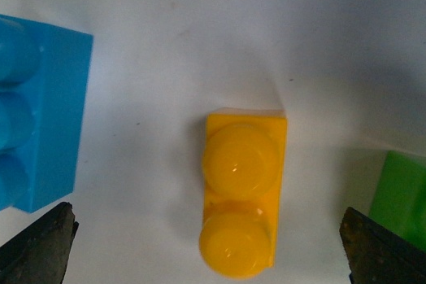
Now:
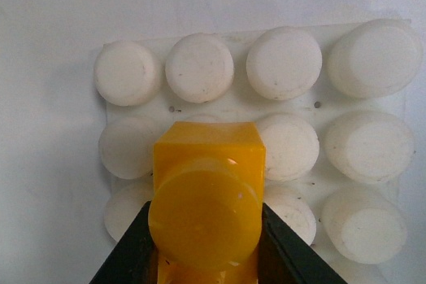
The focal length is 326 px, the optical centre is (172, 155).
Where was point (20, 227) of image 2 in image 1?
out of view
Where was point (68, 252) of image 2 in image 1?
out of view
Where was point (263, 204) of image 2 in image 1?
on the gripper
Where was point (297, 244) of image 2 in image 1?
on the gripper
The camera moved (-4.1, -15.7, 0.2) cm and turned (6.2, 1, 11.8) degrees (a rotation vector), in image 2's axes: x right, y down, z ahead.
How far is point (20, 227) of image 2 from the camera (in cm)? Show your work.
Same point in image 1: out of view, so can't triangulate
Estimated depth ≈ 18.7 cm
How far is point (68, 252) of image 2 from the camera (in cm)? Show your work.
Same point in image 1: out of view, so can't triangulate
Estimated depth ≈ 18.2 cm
